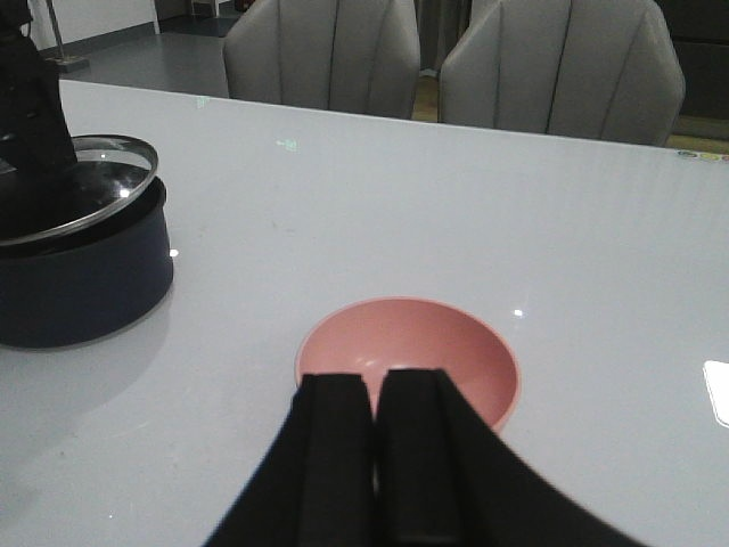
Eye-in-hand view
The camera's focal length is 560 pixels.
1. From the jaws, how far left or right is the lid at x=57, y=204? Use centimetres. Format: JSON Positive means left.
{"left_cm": 22.7}
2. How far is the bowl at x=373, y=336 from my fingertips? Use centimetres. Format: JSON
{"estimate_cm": 28.0}
